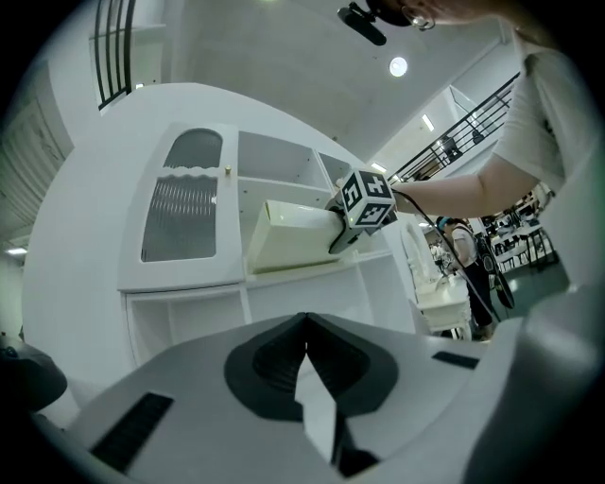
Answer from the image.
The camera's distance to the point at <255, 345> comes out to 6.2 centimetres.
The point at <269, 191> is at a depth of 50.1 centimetres.
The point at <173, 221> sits 26.9 centimetres from the camera.
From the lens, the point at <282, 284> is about 59.5 centimetres away.
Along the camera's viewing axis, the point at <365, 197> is 19.9 centimetres out.
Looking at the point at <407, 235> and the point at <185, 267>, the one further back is the point at <407, 235>.
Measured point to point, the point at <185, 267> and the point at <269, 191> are 37.0 centimetres apart.
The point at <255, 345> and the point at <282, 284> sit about 55.2 centimetres from each other.
